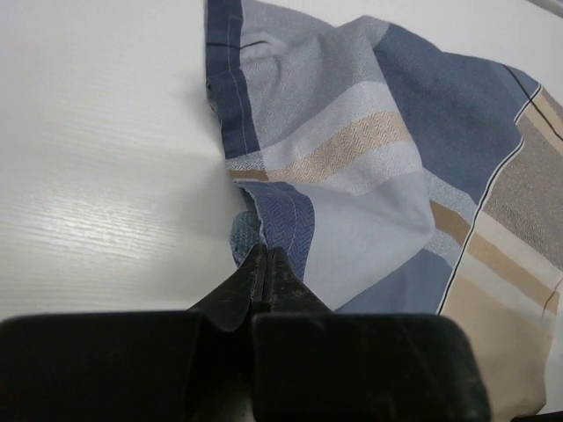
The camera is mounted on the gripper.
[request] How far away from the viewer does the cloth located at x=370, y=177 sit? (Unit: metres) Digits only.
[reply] 0.26
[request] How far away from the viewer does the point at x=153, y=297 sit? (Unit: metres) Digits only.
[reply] 0.25
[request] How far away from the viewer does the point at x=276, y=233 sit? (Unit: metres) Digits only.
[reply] 0.17
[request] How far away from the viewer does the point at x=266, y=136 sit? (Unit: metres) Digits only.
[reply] 0.28
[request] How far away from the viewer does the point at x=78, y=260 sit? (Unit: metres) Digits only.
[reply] 0.24
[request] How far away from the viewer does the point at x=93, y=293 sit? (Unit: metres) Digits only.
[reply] 0.24
